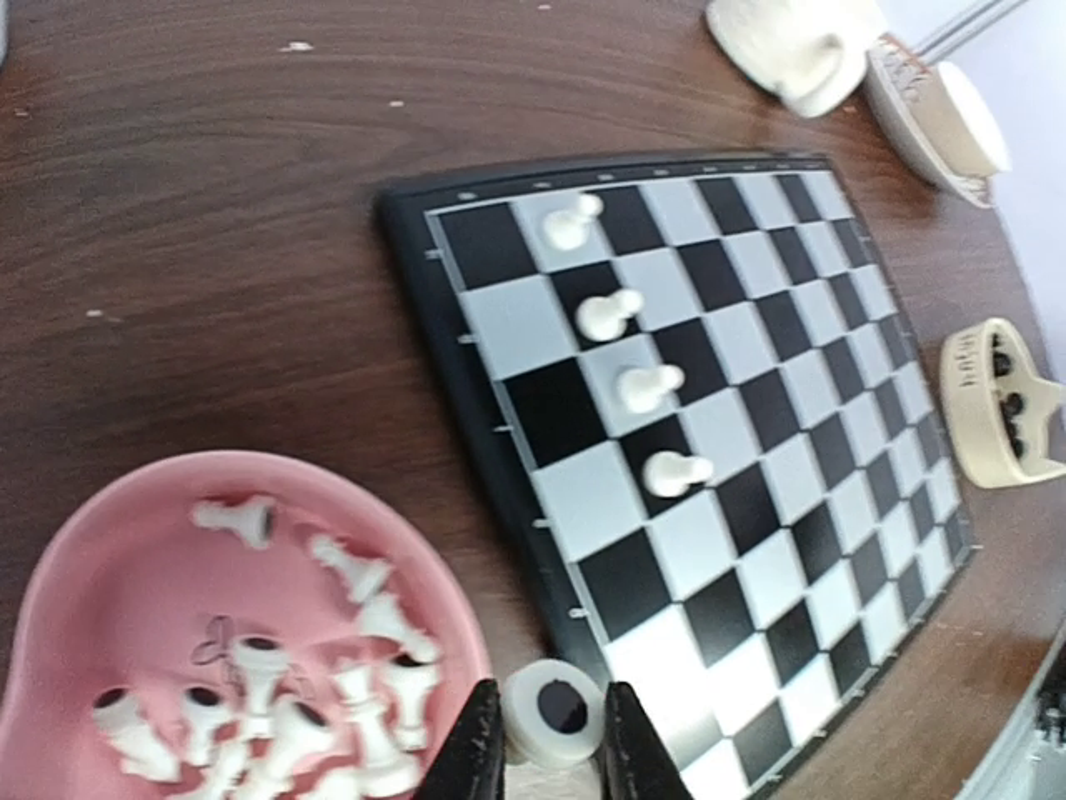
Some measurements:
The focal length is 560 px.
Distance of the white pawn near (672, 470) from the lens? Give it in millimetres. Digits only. 191
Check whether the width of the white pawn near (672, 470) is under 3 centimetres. Yep.
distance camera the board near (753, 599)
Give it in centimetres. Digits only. 20.3
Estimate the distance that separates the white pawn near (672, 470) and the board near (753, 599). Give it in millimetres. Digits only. 67
